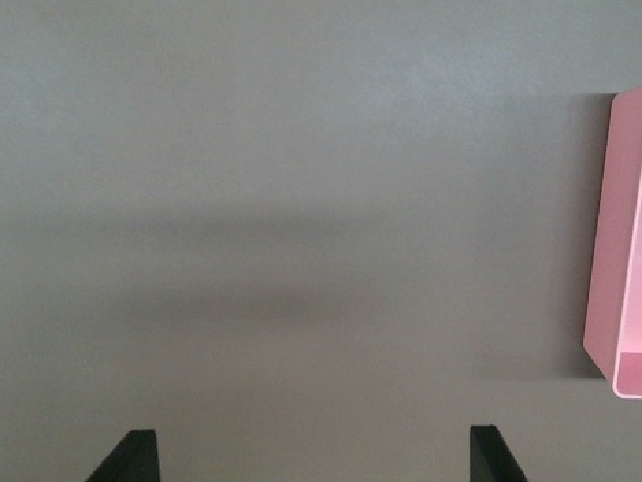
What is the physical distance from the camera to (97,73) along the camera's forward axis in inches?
23.86

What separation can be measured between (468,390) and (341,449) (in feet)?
0.58

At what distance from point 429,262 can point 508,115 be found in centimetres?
18.7

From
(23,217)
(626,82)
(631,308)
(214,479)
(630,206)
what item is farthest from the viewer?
(214,479)

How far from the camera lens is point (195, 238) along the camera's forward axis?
633 mm

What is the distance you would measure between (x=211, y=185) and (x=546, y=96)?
15.35 inches

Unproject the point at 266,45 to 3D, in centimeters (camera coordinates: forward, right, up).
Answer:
(58.4, -5.9, 21.4)

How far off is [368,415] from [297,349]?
0.403 ft

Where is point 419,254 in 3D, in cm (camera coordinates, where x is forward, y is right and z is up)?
(61.4, 11.5, -1.5)

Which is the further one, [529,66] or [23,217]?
[23,217]

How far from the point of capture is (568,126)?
1.880 ft

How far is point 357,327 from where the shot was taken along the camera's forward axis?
63.8 cm

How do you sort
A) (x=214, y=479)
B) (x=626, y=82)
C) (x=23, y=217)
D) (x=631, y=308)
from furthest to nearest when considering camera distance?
(x=214, y=479)
(x=23, y=217)
(x=631, y=308)
(x=626, y=82)

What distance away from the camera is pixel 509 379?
0.63m

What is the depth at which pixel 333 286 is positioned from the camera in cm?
63.0

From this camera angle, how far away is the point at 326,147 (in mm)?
600

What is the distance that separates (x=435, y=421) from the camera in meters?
0.65

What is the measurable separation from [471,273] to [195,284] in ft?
1.08

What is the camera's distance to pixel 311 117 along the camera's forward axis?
595 mm

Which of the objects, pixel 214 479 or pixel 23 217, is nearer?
pixel 23 217

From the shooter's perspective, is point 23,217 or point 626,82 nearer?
point 626,82

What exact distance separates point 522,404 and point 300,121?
43.4 centimetres

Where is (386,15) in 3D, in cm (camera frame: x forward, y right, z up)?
(56.8, 7.1, 24.3)
